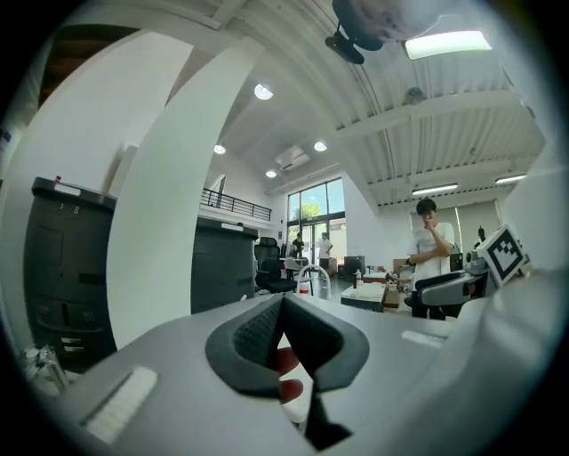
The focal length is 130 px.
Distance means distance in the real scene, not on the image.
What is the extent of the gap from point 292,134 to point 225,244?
17.531ft

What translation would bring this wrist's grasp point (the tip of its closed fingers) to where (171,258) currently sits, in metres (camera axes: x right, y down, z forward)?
(-0.277, 0.022, 0.151)

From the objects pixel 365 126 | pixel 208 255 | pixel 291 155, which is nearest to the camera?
pixel 208 255

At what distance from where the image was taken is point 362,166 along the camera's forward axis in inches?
91.23

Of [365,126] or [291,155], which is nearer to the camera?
[365,126]

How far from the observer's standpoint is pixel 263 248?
7.142 ft

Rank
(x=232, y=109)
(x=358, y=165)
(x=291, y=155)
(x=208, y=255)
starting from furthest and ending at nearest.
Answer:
1. (x=291, y=155)
2. (x=232, y=109)
3. (x=358, y=165)
4. (x=208, y=255)

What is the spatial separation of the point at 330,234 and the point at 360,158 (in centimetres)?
368.3

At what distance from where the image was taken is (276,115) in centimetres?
377.8

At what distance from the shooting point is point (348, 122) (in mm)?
1437

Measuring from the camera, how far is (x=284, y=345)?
0.478m

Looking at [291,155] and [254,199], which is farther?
[254,199]

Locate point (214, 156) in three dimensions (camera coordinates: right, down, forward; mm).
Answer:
(-3147, -3235, 5317)

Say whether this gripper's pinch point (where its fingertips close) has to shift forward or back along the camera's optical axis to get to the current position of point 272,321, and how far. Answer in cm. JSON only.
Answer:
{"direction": "back", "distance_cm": 2.2}

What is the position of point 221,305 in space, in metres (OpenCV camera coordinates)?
(-0.320, 0.402, 0.601)

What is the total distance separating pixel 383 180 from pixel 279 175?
5.231 metres

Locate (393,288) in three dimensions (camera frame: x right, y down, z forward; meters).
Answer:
(3.208, 1.785, 3.090)

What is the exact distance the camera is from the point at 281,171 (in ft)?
21.845

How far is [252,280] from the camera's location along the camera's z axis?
0.799 meters

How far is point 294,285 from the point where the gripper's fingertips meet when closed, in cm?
189.2

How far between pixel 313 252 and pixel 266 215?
3412 millimetres

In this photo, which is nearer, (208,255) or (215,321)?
(215,321)

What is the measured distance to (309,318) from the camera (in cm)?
7.6

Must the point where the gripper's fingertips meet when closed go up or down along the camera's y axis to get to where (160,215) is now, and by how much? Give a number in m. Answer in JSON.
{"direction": "up", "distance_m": 0.080}

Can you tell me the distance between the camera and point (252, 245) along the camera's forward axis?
850 millimetres

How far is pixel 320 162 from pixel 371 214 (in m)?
3.007

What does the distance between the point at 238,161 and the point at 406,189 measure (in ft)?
22.700
